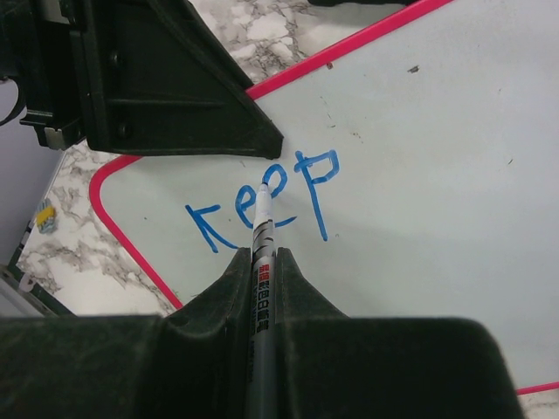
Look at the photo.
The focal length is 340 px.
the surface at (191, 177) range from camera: 0.177 m
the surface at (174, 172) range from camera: 0.176 m
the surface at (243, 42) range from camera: 0.447 m
